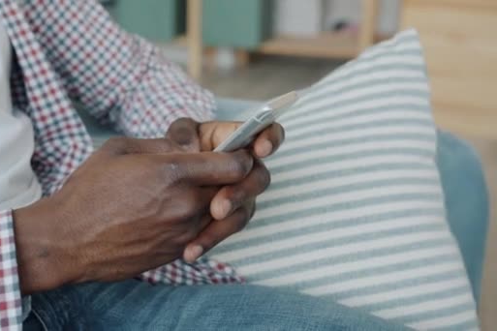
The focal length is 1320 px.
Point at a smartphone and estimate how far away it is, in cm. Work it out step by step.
Pixel: (259, 122)
Endpoints: (214, 151), (297, 92)
Span in pixels = √((297 − 214)² + (151 − 92)²) = 102 px
Actual span ≈ 8.5 cm
Depth = focal length × actual span / span in pixels = 1320 × 8.5 / 102 = 110.0 cm
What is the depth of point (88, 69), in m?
1.483
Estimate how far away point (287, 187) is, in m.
1.298
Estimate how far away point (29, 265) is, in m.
1.096
